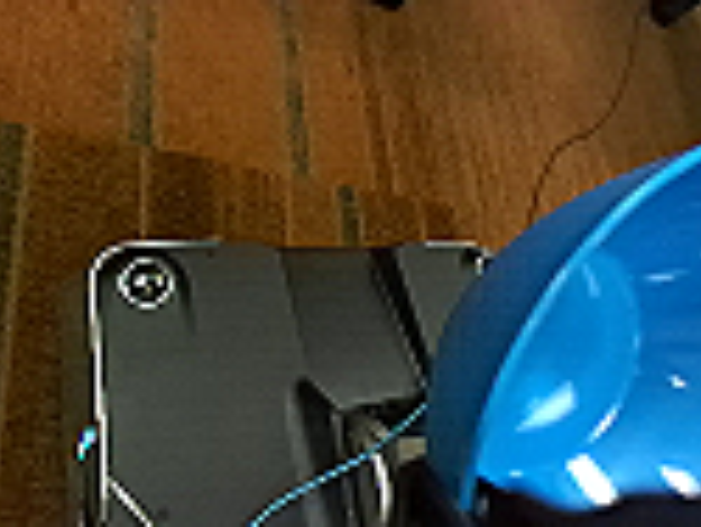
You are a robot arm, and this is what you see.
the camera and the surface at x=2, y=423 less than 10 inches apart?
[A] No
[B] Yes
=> [A]
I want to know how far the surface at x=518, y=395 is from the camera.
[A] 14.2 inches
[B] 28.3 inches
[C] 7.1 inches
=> [C]
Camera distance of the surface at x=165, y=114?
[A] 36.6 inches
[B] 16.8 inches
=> [A]
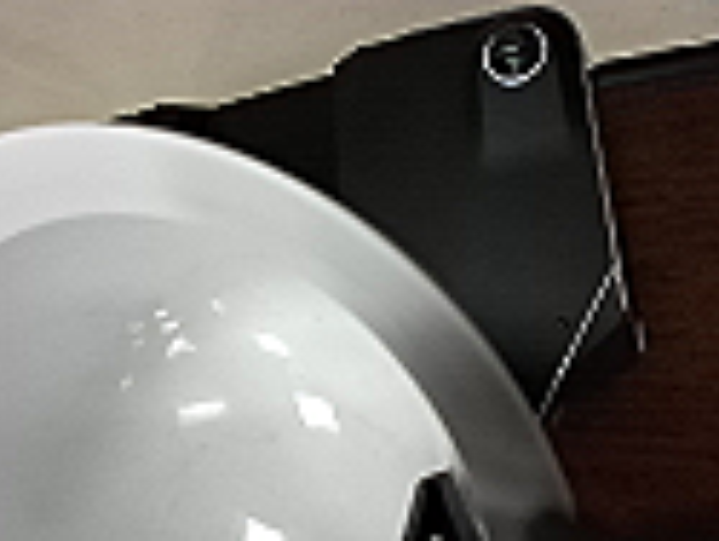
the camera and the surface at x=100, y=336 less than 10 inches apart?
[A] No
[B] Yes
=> [B]
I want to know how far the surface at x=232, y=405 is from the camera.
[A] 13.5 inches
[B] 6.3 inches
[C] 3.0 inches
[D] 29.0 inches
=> [B]
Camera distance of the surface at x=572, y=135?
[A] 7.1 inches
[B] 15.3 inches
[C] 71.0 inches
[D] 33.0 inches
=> [B]
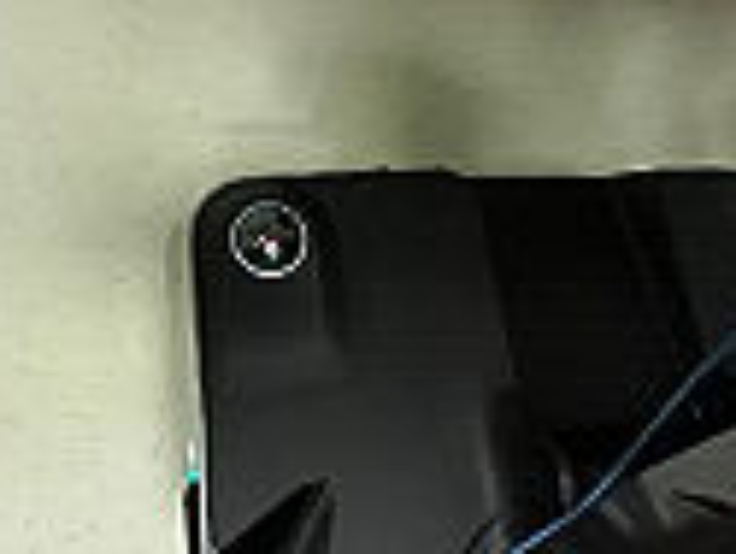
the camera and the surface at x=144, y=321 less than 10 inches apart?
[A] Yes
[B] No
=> [B]
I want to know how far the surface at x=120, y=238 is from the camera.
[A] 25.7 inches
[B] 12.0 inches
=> [A]
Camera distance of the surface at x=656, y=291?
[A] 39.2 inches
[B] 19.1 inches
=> [B]
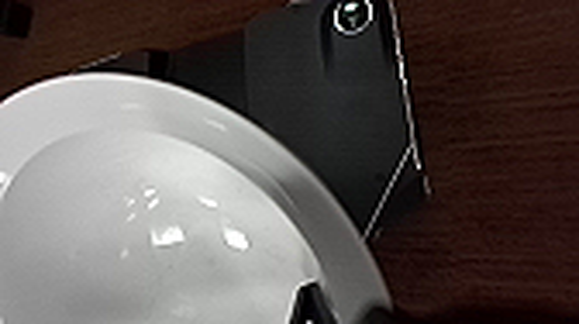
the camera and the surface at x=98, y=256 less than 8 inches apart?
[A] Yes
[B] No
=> [A]
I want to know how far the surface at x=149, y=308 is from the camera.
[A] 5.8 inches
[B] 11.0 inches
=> [A]
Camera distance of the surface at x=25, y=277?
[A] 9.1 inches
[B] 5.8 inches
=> [B]
